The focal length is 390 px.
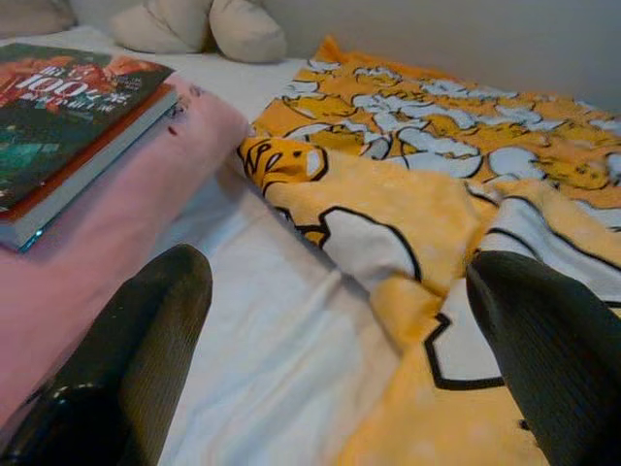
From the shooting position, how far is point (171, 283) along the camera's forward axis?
0.077 metres

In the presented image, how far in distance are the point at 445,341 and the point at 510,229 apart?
107 millimetres

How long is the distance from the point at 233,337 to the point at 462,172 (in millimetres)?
406

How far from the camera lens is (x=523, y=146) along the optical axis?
0.676 m

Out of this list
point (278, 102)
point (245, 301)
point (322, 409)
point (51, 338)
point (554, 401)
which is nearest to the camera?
point (554, 401)

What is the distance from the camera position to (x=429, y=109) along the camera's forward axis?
0.817 metres

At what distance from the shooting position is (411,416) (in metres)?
0.208

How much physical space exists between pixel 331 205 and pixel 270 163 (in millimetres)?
107

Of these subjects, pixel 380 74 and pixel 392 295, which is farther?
pixel 380 74

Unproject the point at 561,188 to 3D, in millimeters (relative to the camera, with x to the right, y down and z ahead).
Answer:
(342, -59, 528)

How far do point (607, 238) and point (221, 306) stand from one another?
296 millimetres

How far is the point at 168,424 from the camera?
0.076 metres

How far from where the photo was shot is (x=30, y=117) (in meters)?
0.247

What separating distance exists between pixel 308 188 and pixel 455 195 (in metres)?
0.141

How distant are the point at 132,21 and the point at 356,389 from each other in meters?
1.147

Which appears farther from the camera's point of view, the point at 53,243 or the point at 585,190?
the point at 585,190

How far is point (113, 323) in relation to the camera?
0.065 metres

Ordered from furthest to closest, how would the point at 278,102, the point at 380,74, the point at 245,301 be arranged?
the point at 380,74 > the point at 278,102 > the point at 245,301

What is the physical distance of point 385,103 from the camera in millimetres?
819

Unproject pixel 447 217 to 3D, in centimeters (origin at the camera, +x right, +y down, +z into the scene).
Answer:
(11.6, -1.2, 32.7)

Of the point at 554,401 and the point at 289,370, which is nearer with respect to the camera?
the point at 554,401

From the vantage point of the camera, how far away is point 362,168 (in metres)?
0.433

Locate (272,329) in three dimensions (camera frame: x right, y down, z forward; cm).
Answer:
(-2.7, 7.1, 28.8)
